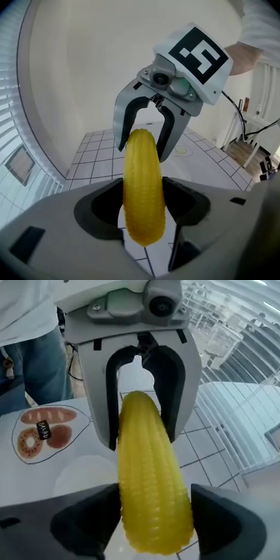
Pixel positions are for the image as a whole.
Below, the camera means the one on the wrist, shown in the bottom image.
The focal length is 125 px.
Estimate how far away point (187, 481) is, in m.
0.222
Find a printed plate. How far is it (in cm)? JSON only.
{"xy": [42, 432], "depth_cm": 19.0}
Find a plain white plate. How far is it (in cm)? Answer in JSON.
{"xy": [81, 473], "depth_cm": 17.8}
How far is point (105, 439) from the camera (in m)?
0.110
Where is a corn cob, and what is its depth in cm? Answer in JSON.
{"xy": [149, 472], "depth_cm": 8.6}
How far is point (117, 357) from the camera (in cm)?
9.8
